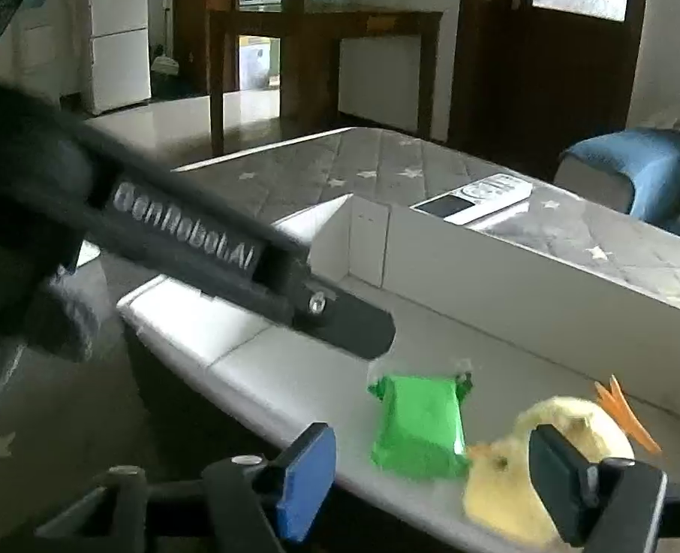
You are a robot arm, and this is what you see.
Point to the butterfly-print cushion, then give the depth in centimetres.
Not found
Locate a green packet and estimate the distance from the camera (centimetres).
(421, 427), 24.3 cm
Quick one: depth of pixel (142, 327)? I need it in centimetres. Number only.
24.7
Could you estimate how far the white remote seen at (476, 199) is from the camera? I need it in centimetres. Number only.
52.8
